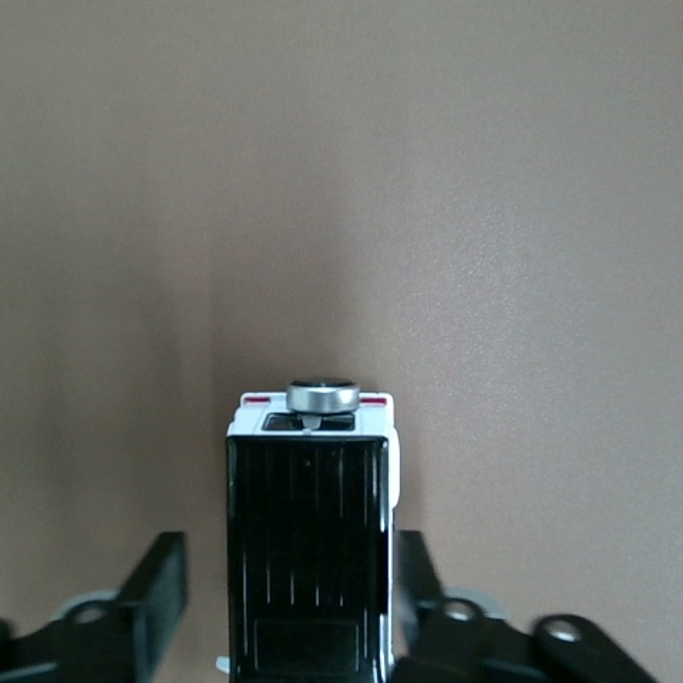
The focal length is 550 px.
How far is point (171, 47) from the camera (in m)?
0.187
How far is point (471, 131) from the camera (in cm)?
18.5
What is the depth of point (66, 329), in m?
0.193
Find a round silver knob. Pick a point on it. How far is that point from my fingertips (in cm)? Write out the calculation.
Where the fingertips would meet: at (289, 556), depth ≈ 16.4 cm
Round silver knob: at (315, 394), depth ≈ 15.2 cm
Forward = object depth − fingertip depth = 15.2 − 16.4 = -1.2 cm
Right of the fingertips ≈ 0.8 cm
Down from the fingertips ≈ -4.9 cm
Straight-line distance = √(forward² + right² + down²) = √((-1.2)² + 0.8² + (-4.9)²) = 5.1 cm
